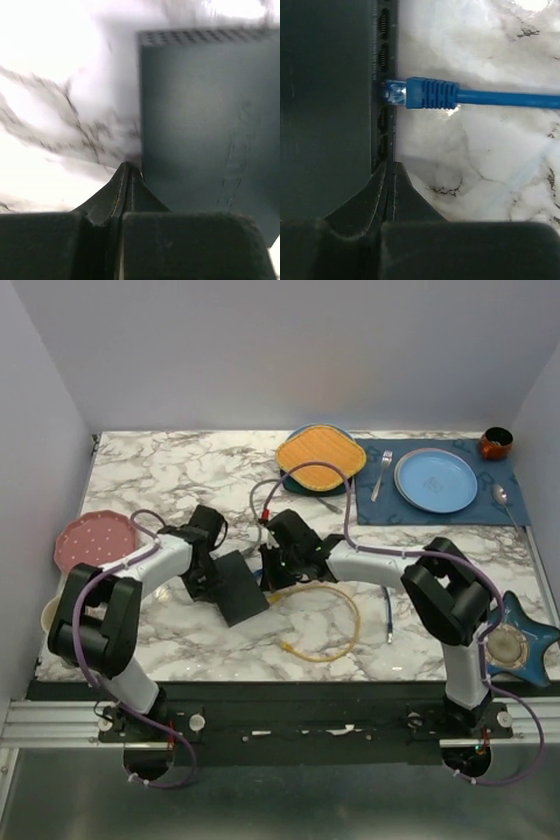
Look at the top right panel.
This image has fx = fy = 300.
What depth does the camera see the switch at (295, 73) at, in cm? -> About 13.8 cm.
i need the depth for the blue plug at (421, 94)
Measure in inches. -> About 5.2 in.
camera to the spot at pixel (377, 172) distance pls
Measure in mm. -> About 125 mm.
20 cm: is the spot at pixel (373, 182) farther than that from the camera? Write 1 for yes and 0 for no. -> 0
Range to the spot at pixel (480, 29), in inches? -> About 5.0 in.
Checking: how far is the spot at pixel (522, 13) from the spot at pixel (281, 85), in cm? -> About 11.4 cm.
